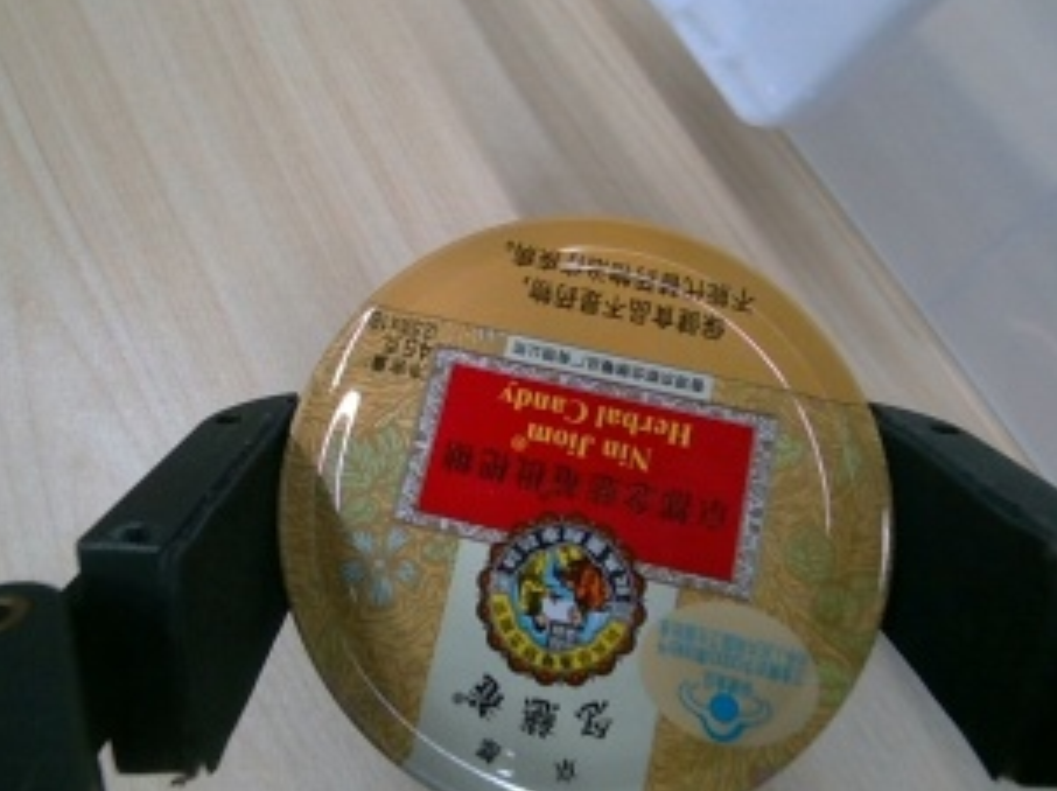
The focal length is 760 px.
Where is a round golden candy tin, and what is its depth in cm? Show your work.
Position in the image: (586, 481)
Edges: (285, 512), (887, 512)
Apparent span = 887 − 285 = 602 px
Physical span ≈ 6.4 cm
Depth = focal length × physical span / apparent span = 760 × 6.4 / 602 = 8.1 cm
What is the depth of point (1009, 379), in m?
0.154
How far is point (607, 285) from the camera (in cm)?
8.4
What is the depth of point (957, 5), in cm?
18.0
